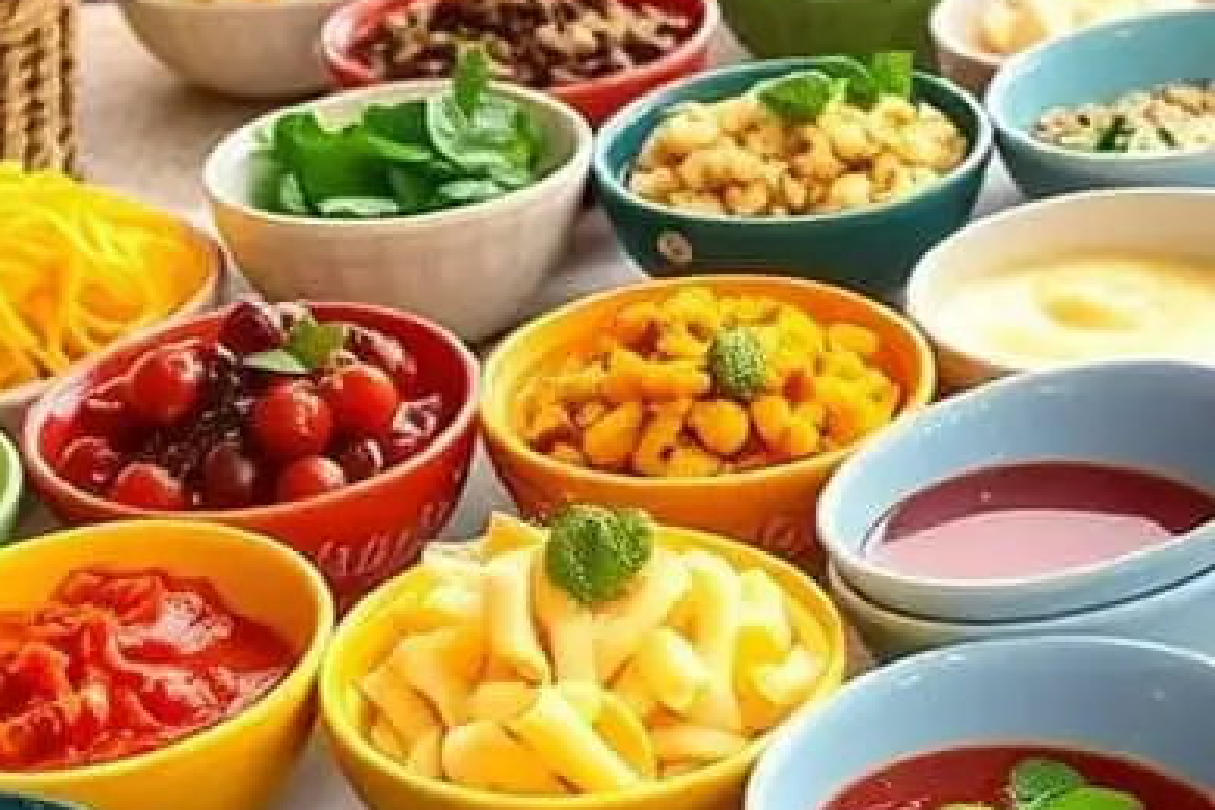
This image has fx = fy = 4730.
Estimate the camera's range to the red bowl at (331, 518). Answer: About 1.52 m
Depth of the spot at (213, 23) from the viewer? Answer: About 1.94 m
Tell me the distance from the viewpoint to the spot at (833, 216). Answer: About 1.65 m
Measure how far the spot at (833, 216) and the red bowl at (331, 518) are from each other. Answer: About 0.24 m
